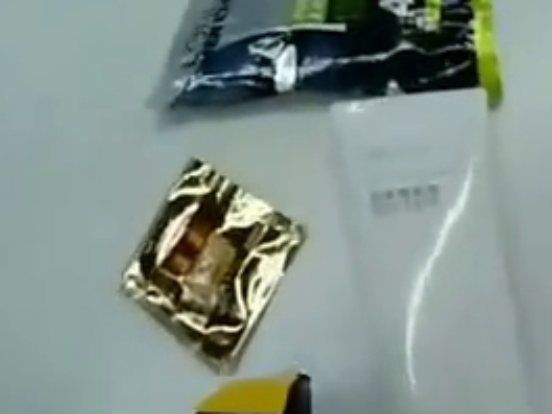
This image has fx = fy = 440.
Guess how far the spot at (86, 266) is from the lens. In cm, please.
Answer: It's roughly 19 centimetres from the lens.
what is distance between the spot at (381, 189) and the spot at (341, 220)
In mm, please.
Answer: Roughly 19 millimetres in a straight line.
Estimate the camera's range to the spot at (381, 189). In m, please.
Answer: Roughly 0.16 metres.
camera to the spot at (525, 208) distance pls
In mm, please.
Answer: Somewhere near 143 millimetres.
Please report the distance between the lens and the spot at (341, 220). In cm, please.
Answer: Its depth is about 16 centimetres.
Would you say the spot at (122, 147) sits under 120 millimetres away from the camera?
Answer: no
